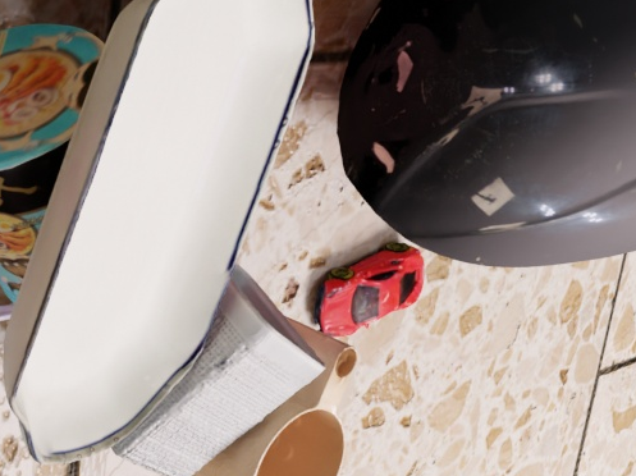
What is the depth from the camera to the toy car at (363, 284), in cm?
86.0
